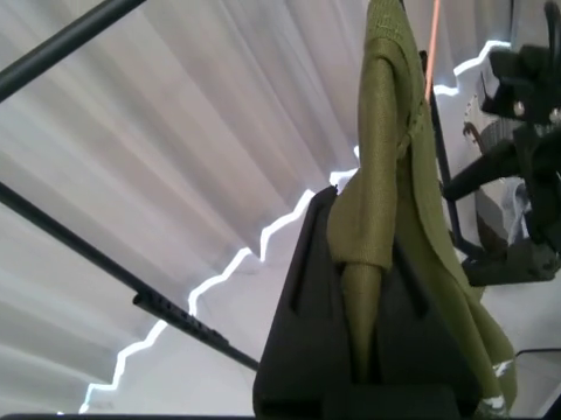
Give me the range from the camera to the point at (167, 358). The camera is 5.0 ft from the point at (167, 358).
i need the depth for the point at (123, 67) Somewhere near 3.6 ft.
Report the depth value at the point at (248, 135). Roughly 4.6 ft.
